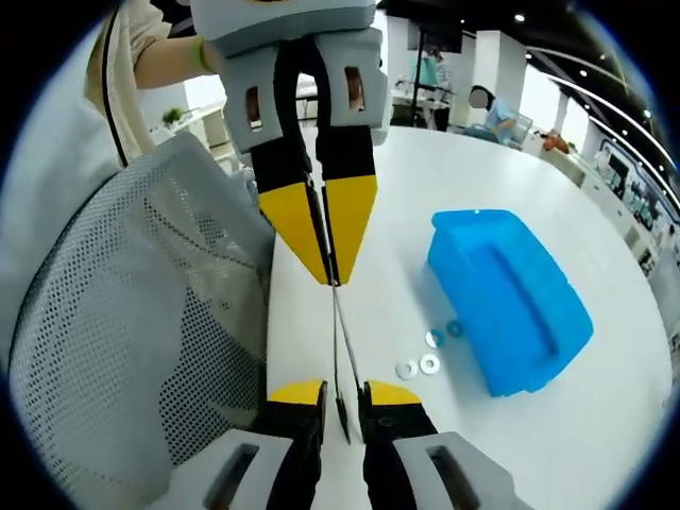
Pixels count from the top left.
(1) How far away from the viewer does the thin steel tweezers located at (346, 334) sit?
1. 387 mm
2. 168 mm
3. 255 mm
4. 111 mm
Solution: 2.
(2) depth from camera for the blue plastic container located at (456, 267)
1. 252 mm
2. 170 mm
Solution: 2.
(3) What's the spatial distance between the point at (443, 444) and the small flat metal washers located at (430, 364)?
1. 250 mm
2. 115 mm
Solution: 2.
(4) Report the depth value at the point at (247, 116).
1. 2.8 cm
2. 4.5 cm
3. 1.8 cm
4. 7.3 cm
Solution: 4.
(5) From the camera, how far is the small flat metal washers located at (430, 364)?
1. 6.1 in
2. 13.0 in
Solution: 1.
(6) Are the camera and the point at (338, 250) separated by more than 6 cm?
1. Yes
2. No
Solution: 1.
